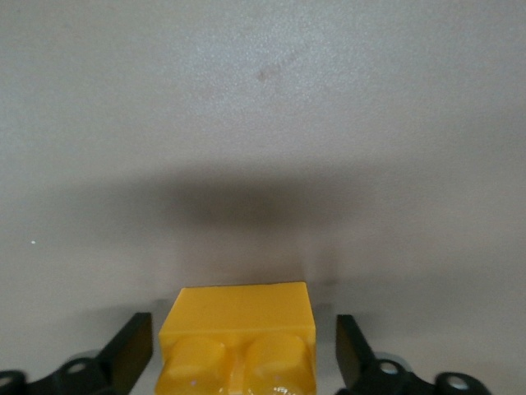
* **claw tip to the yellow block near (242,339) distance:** 5.1 centimetres.
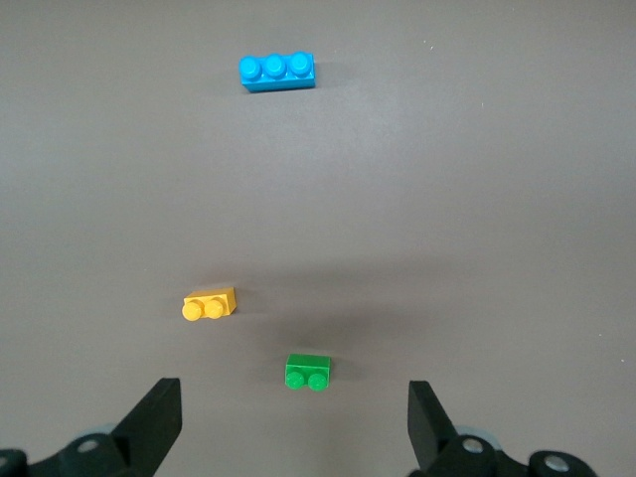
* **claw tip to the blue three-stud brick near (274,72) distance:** 41.9 centimetres.
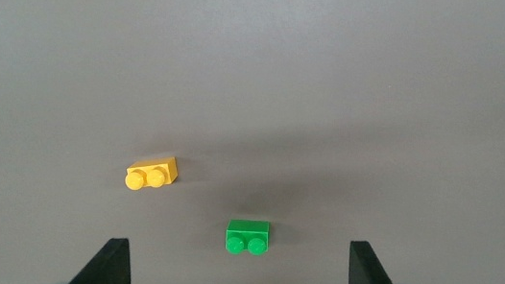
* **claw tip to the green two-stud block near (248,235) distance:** 40.2 centimetres.
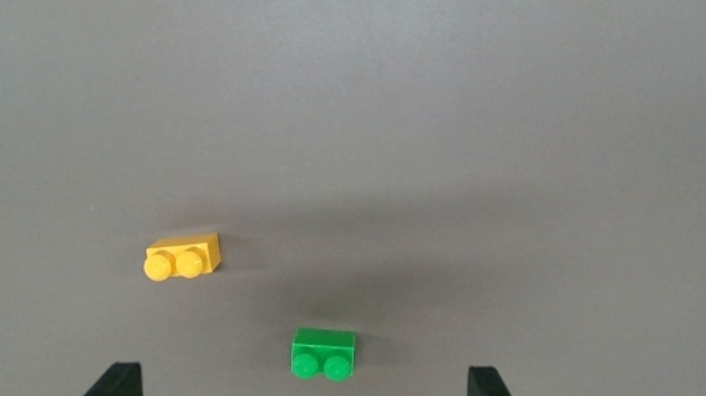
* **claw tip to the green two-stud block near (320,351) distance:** 39.9 centimetres.
